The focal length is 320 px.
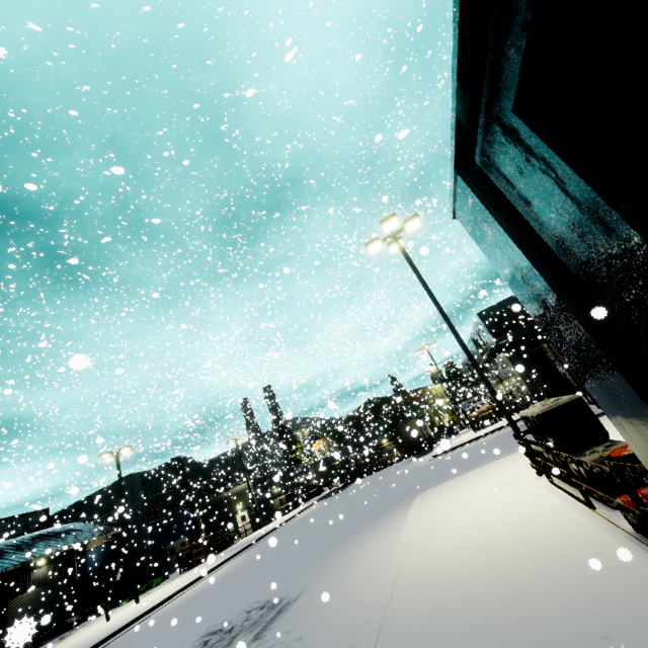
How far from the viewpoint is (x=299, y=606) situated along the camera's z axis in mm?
8664

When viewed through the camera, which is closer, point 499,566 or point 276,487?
point 499,566

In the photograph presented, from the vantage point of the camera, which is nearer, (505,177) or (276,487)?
(505,177)

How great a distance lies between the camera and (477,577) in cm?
549

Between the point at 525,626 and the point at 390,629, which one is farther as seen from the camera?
the point at 390,629

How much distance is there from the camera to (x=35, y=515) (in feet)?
110

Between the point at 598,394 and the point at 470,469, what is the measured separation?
1570 centimetres

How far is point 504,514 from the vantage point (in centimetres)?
770

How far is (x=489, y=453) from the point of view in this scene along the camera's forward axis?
1894cm

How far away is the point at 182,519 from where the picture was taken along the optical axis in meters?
36.2

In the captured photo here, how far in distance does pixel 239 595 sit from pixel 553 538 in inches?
480

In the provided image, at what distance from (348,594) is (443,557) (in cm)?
279

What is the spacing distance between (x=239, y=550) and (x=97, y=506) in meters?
19.7

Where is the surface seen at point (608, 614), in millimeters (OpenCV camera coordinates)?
(3090, 3156, 3525)

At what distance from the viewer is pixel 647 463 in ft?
10.5

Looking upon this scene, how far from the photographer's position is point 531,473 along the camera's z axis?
10.1 metres

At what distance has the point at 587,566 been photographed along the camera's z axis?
177 inches

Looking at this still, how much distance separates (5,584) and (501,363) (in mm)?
51251

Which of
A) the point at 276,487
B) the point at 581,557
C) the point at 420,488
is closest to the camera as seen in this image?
the point at 581,557

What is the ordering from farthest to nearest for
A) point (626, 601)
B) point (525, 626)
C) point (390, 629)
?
point (390, 629)
point (525, 626)
point (626, 601)

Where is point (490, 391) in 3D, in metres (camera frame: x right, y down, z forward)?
(5.56, 2.25, 10.82)

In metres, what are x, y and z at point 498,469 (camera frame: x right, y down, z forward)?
(6.79, 5.65, 12.59)

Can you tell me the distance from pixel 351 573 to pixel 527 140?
11.0 m
